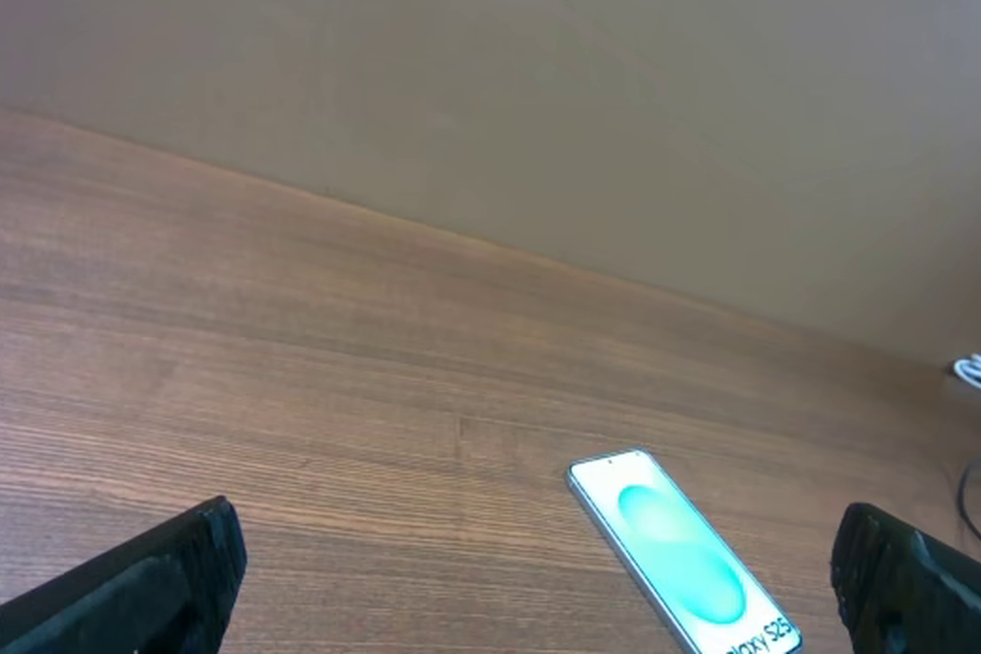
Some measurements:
Is the phone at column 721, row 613 less than 100 millimetres from where the fingers end? Reply YES or NO. NO.
